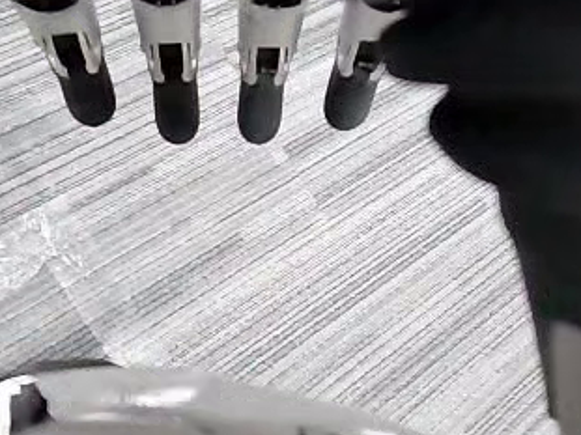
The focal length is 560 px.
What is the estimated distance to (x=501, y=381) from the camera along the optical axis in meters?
0.710

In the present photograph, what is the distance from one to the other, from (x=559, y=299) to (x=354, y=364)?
57.8 cm

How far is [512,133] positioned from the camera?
66mm

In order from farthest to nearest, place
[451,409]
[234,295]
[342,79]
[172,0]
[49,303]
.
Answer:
[451,409] → [234,295] → [49,303] → [342,79] → [172,0]

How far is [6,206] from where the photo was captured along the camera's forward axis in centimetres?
51.3

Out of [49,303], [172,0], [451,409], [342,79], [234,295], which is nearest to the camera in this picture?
[172,0]

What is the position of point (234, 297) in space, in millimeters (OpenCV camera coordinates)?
(-60, 85, 587)

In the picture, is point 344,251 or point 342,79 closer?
point 342,79

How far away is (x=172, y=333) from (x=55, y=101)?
258 mm

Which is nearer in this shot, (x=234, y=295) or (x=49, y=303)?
(x=49, y=303)

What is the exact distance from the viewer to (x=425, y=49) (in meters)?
0.066

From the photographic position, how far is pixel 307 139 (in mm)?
663

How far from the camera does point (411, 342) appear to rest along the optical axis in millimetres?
669

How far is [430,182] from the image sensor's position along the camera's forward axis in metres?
0.721

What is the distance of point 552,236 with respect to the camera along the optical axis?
72 millimetres

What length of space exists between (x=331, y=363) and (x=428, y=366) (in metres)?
0.130

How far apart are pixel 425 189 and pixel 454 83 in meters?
0.666

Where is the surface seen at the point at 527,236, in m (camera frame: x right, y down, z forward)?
(0.030, 0.003, 0.075)

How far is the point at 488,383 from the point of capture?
703 millimetres

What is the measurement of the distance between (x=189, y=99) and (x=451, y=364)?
0.596m

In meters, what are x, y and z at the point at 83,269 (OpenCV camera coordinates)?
(-0.201, 0.051, 0.528)

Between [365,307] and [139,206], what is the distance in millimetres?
279

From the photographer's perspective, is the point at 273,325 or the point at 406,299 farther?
the point at 406,299
